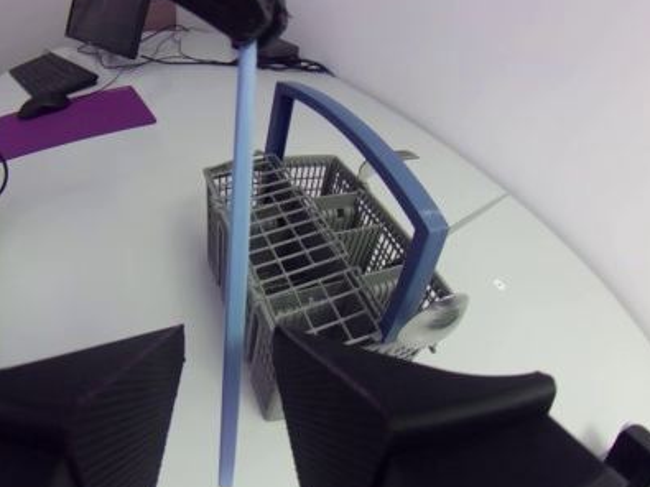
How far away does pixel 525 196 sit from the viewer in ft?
2.276

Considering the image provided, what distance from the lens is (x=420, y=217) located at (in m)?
0.191

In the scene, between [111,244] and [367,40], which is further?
[367,40]

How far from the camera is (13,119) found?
580 millimetres

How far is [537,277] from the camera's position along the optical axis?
527 mm

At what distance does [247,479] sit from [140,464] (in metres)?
0.240

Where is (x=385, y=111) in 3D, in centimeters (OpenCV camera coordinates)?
(16.2, -32.2, 88.3)

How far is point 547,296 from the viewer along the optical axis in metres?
0.499

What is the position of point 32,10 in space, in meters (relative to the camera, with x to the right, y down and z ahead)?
(-1.798, -1.574, 1.519)

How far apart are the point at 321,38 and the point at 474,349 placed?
3.171ft

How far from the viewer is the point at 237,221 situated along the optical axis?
0.102 m

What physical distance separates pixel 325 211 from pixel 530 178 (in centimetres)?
53.3

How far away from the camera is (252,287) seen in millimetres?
251

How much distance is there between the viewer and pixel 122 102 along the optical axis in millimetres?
688

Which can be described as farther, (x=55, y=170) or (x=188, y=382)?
(x=55, y=170)

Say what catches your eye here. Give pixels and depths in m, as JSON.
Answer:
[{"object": "spoon", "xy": [436, 315], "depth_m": 0.199}, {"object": "basket", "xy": [297, 247], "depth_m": 0.298}, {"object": "blue stick", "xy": [241, 206], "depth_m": 0.102}]

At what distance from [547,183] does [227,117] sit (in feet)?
2.147

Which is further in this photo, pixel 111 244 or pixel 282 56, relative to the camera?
pixel 282 56
